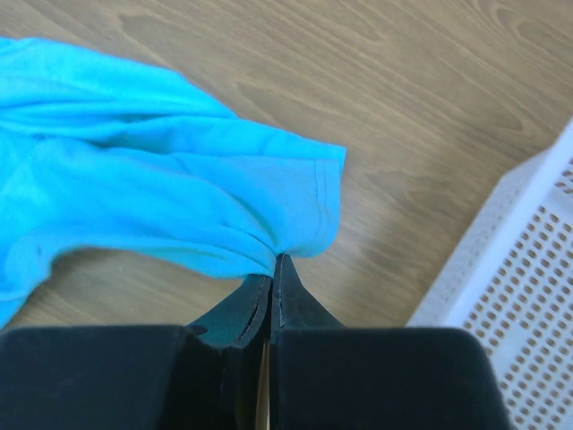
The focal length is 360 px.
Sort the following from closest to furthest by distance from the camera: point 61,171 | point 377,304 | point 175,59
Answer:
point 61,171 < point 175,59 < point 377,304

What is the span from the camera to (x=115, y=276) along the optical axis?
0.980 feet

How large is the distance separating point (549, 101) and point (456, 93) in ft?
0.297

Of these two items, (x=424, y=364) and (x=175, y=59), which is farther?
(x=175, y=59)

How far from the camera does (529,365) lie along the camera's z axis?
0.325 metres

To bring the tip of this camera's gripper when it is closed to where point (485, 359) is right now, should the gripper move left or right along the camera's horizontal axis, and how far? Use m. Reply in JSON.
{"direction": "right", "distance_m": 0.024}

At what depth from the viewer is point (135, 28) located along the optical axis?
0.289 m

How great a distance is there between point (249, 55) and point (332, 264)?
19.3 cm

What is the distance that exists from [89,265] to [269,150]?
18.0cm

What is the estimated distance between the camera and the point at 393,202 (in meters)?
0.315

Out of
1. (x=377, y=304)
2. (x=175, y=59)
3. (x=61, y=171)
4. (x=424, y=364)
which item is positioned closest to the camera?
(x=424, y=364)

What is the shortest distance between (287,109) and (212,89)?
0.215ft

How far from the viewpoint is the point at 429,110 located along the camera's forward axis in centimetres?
31.3

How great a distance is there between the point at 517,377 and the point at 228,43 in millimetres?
395

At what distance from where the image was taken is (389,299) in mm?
319

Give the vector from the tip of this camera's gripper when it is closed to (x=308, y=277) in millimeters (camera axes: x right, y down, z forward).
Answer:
(23, 33, 163)

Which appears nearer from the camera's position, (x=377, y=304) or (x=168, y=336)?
(x=168, y=336)

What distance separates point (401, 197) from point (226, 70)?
0.187m

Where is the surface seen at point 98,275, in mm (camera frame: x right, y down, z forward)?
(-161, 49, 297)

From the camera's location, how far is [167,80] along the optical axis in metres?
0.274

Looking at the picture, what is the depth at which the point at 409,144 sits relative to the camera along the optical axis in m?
0.313

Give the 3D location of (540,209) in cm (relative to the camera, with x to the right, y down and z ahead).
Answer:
(23.0, -0.8, 31.9)

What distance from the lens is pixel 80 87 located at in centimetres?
26.8

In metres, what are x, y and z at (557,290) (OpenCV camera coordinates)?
(0.250, 0.068, 0.325)

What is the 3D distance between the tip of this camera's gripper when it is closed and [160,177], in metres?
0.151

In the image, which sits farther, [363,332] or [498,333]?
[498,333]

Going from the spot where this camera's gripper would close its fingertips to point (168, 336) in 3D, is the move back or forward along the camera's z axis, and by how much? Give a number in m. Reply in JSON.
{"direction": "back", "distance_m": 0.116}
